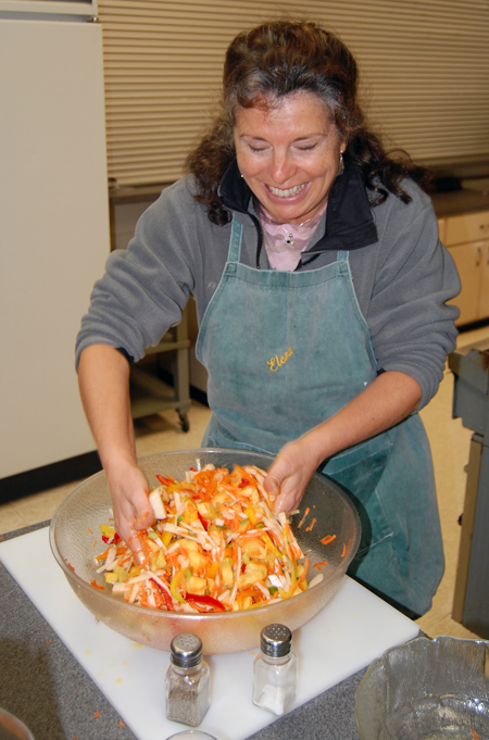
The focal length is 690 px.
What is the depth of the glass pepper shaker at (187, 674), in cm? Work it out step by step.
Edge pixels: (188, 633), (188, 725)
Physical span ≈ 10.5 cm
Span in the image = 725 - 633 = 92 px
Depth = focal length · physical span / span in the image = 690 · 10.5 / 92 = 78.8 cm
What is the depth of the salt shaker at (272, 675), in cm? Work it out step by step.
Edge pixels: (277, 623), (273, 713)
Physical span ≈ 10.6 cm
Span in the image = √((277 - 273)² + (713 - 623)²) = 90 px
Depth = focal length · physical span / span in the image = 690 · 10.6 / 90 = 81.3 cm
